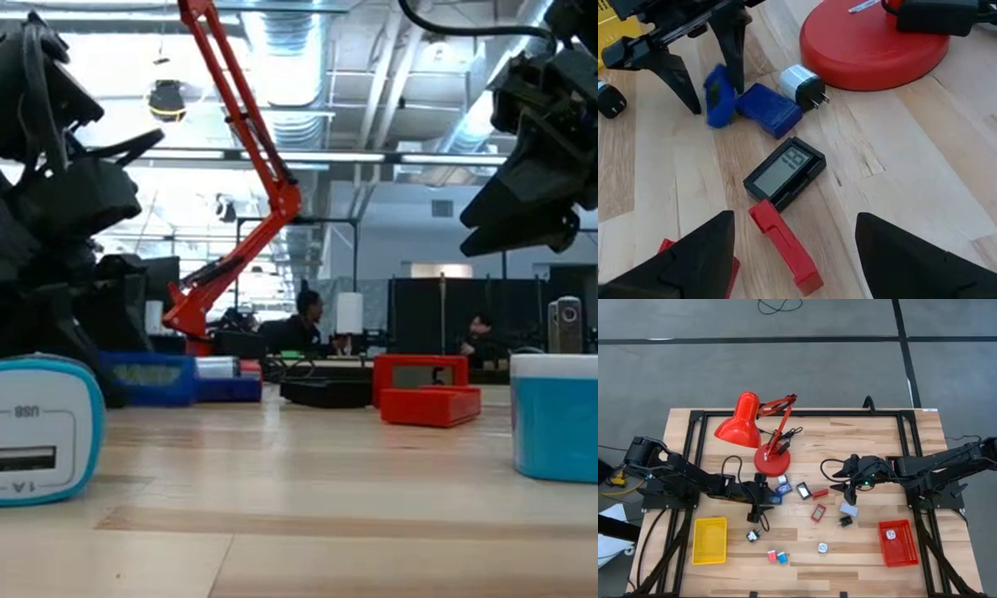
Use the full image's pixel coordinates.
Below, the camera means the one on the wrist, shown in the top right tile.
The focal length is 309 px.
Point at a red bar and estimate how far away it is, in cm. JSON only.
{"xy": [786, 247], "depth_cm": 19.3}
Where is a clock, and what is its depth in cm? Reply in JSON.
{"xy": [785, 173], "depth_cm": 25.0}
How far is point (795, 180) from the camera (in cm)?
24.6
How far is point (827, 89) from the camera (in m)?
0.31
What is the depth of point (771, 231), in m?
0.20
